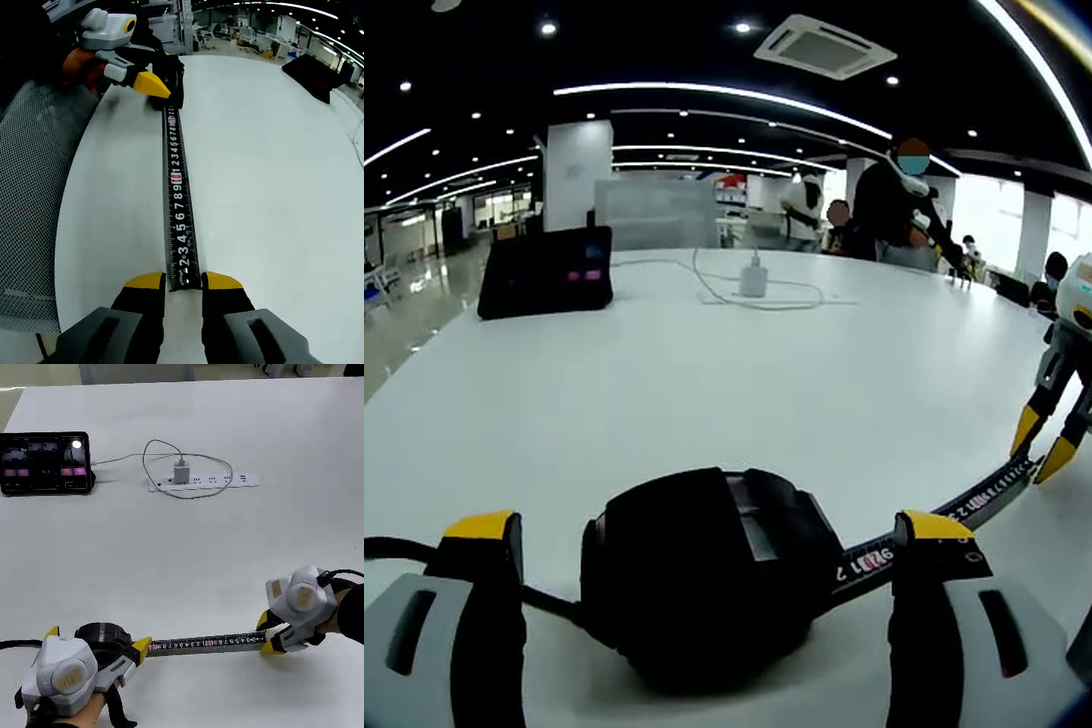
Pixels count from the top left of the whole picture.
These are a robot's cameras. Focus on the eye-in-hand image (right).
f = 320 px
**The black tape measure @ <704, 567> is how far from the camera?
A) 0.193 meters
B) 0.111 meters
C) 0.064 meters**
C

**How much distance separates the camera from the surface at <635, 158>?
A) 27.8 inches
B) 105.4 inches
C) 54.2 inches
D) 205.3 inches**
D

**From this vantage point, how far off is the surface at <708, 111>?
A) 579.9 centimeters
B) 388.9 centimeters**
B

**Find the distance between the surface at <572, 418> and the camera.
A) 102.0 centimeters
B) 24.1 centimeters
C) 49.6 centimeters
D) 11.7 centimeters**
B

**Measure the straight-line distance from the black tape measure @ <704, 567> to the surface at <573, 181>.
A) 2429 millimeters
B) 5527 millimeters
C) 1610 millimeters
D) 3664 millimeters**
B

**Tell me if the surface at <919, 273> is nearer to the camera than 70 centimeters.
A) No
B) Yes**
A

